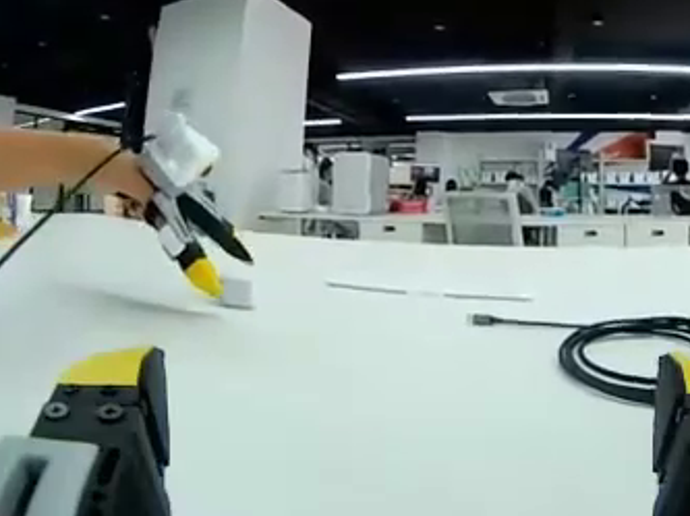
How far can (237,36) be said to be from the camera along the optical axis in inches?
118.91

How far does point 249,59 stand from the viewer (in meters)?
3.11

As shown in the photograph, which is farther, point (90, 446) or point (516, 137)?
point (516, 137)

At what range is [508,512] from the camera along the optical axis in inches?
6.32

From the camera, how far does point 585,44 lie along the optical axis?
369.3 cm

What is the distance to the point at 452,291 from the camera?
0.62 m

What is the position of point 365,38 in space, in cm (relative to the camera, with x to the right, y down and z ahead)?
(17.8, -230.7, 423.2)

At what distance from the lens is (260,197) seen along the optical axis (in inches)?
134.09

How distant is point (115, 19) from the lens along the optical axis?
361.9 cm

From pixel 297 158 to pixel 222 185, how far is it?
892mm

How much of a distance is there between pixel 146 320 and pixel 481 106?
16.940ft

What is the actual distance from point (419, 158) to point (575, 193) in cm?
206.3

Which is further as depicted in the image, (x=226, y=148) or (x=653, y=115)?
(x=653, y=115)

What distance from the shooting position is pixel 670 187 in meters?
2.63

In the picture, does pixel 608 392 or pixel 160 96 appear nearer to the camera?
pixel 608 392

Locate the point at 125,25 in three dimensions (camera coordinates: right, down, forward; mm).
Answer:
(-2441, -2277, 3763)

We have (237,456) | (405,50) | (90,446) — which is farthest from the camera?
(405,50)

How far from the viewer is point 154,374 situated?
4.22 inches

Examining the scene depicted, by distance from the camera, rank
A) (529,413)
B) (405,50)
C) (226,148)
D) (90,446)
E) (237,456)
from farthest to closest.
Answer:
(405,50)
(226,148)
(529,413)
(237,456)
(90,446)

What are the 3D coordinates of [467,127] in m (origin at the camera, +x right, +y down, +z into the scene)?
(1.497, -1.589, 5.074)

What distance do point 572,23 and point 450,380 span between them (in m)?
4.32

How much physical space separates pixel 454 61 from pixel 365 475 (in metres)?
5.14

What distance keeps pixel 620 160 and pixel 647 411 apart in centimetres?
568.3
